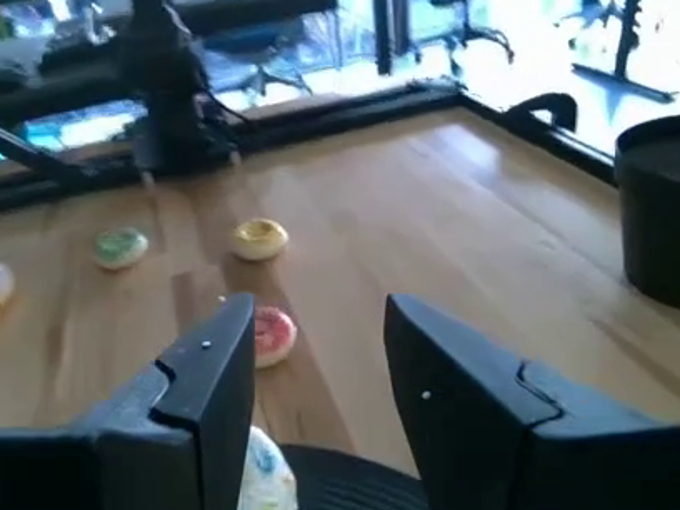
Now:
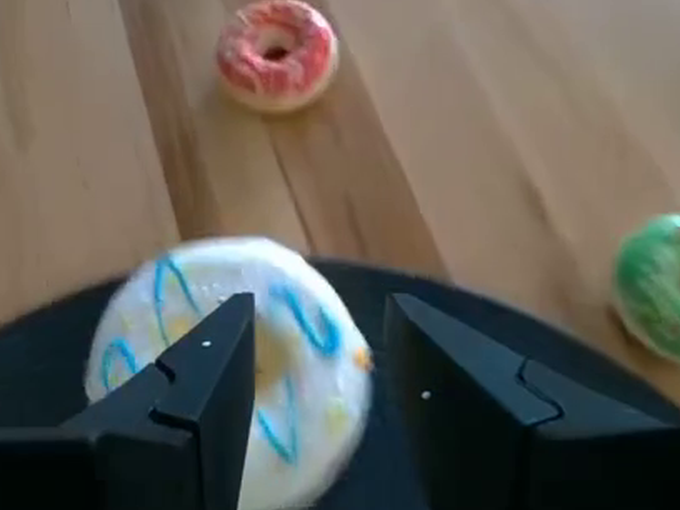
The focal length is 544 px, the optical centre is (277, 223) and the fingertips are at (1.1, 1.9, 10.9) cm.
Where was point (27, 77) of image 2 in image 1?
[114, 355]
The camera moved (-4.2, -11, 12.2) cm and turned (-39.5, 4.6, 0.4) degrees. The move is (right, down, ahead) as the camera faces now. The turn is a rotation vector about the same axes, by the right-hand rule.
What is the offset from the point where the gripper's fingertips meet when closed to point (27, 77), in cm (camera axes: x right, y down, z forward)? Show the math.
In image 1: (114, 355)
Lens distortion: small
Without the rotation = (114, 355) rotated by (39.5, -4.6, -0.4) degrees = (48, -41)
Parallax in y = -41 - 77 = -118 px
Pixels from centre = -41 - 223 = -264 px
Depth = (focal length * move down - pixels from centre * move ahead) / parallax = (544 * (-11) - (-264) * 12.2) / (-118) = (-5984 - (-3220.8)) / (-118) = -2763.2 / (-118) = 23.4 cm
Right of the camera = (x - centre x) * depth / focal length = (27 - 277) * 23.4 / 544 = -10.8 cm
Down from the camera = (y - centre y) * depth / focal length = (77 - 223) * 23.4 / 544 = -6.3 cm
Offset = (right, down, depth) - fingertips = (-10.8, -6.3, 23.4) - (1.1, 1.9, 10.9) = (-11.9, -8.2, 12.5) cm
Between the fingers? no
